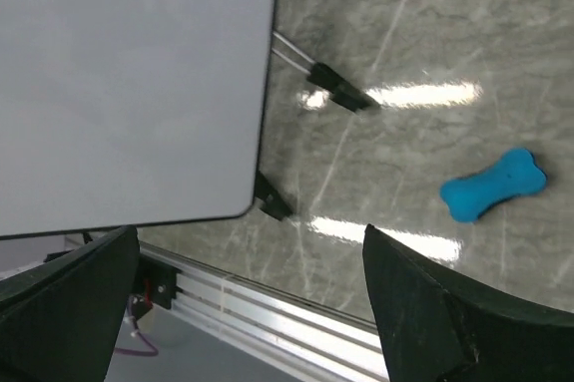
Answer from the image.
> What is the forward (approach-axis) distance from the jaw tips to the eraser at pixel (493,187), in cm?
11.5
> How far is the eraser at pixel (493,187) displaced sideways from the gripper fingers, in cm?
right by 18.5
